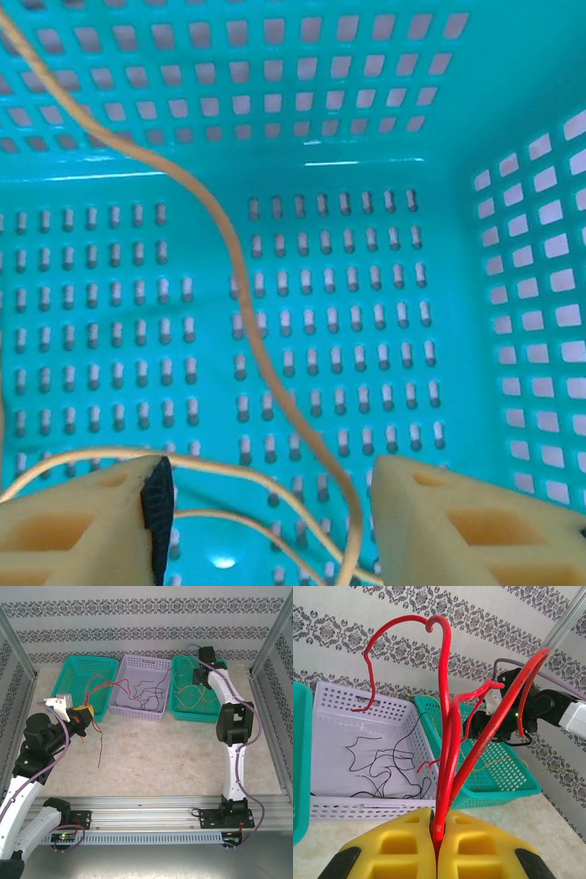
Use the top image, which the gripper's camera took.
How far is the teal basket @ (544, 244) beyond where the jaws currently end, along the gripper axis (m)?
Approximately 0.072 meters.
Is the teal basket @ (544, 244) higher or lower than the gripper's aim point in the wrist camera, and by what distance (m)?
Jog 0.022 meters up.
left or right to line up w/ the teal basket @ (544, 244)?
Right for the teal basket @ (544, 244).
